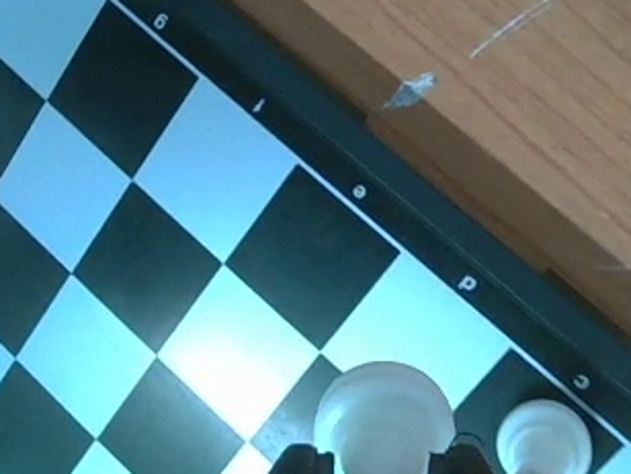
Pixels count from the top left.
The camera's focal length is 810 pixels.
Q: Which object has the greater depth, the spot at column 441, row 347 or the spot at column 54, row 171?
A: the spot at column 54, row 171
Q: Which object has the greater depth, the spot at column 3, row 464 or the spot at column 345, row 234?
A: the spot at column 3, row 464
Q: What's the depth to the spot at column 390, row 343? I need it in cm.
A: 18.3 cm
